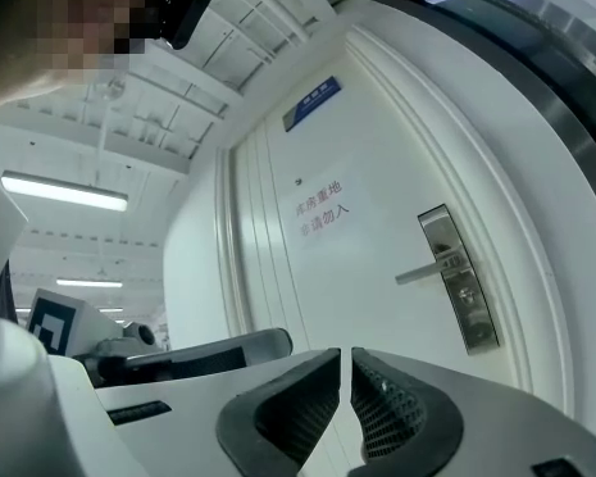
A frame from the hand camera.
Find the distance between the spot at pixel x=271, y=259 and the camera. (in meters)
0.722 m, roughly.
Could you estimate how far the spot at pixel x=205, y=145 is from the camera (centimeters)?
154.3 cm from the camera.
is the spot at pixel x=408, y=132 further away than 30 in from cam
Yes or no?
No.
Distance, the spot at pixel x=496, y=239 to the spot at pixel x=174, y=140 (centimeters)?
About 217.7 cm apart.
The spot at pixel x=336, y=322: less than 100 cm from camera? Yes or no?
Yes.
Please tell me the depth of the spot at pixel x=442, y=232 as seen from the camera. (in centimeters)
The camera is 34.2 cm from the spot at pixel x=442, y=232.
